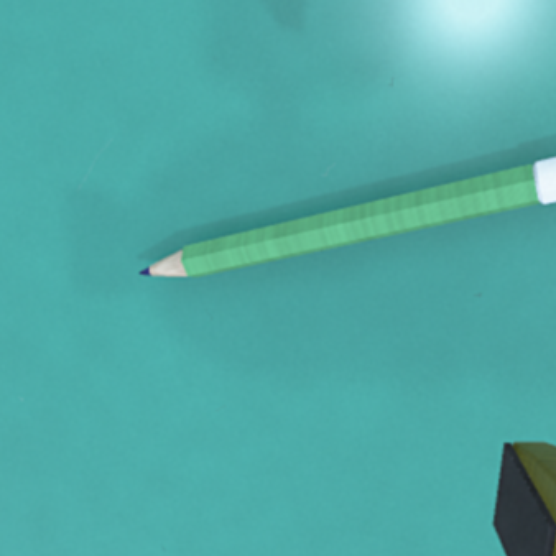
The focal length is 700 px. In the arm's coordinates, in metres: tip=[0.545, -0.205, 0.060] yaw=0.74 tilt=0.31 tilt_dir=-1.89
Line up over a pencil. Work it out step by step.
Pencil: pixel (389, 216)
Spot straight below the gripper: (355, 213)
Gap right in the image ≈ 0.011 m
Gap up in the image ≈ 0.001 m
Image right, in the arm's axes = (cos(yaw), sin(yaw)) = (cos(0.74), sin(0.74)) = (0.738, 0.674)
Image up, in the arm's axes = (-sin(yaw), cos(yaw)) = (-0.674, 0.738)
Move = gap right × image right + gap up × image up = 0.011 × (0.738, 0.674) + 0.001 × (-0.674, 0.738) = (0.007, 0.008) m
New position = tip + move = (0.545, -0.205) + (0.007, 0.008) = (0.552, -0.197) m
Length of the move = √(0.007² + 0.008²) = 0.011 m
Lined up to begin with (within 0.02 m)? 0.011 < 0.02, so yes
